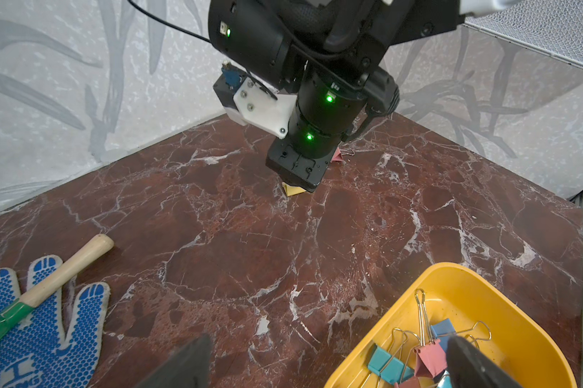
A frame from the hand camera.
(1) Could you estimate how far the blue-dotted glove at pixel (44,364) is from the fingertips of the gripper?
Solution: My estimate: 0.315 metres.
(2) Vertical offset of the pink clip at pixel (431,357) w.r.t. gripper axis, tool frame.
Solution: That's 0.150 metres down, gripper frame.
(3) Looking at the gripper, is the pink clip at pixel (431,357) off to its left or its right?
Solution: That's right.
(4) Compute the distance along the gripper's forward axis from the finger tips to the pink clip at pixel (431,357).
Solution: Around 0.097 metres forward.
